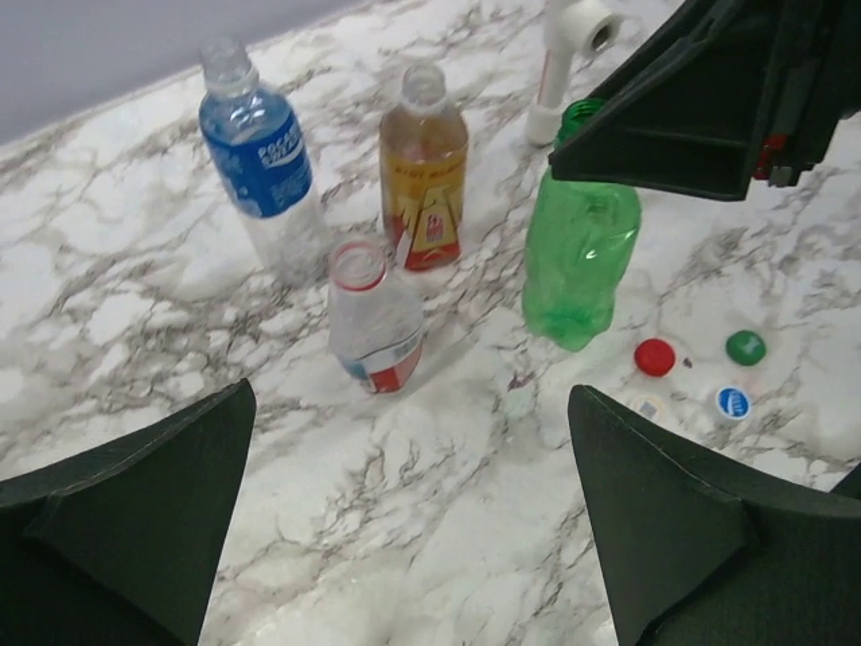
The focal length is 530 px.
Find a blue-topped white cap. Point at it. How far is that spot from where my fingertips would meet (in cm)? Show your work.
Where the fingertips would meet: at (411, 396), depth ≈ 14.9 cm
Blue-topped white cap: at (731, 400), depth ≈ 42.2 cm
Forward = object depth - fingertip depth = 42.2 - 14.9 = 27.3 cm
Right of the fingertips ≈ 24.6 cm
Down from the fingertips ≈ 3.8 cm
Distance = sqrt(forward^2 + right^2 + down^2) = sqrt(27.3^2 + 24.6^2 + 3.8^2) = 36.9 cm
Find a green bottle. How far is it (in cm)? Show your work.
Location: (584, 228)
Edges: (526, 249), (622, 274)
Size in pixels = sqrt((622 - 526)^2 + (274 - 249)^2) = 99 px
True size ≈ 5.4 cm
Distance from the camera = focal length * true size / size in pixels = 530 * 5.4 / 99 = 28.9 cm
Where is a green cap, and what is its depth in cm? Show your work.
Location: (745, 346)
Edges: (733, 360), (757, 335)
Size in pixels = sqrt((757 - 733)^2 + (360 - 335)^2) = 35 px
True size ≈ 2.9 cm
Distance from the camera = focal length * true size / size in pixels = 530 * 2.9 / 35 = 43.9 cm
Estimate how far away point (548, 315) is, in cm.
32.7
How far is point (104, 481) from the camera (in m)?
0.08
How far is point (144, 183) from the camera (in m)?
0.52
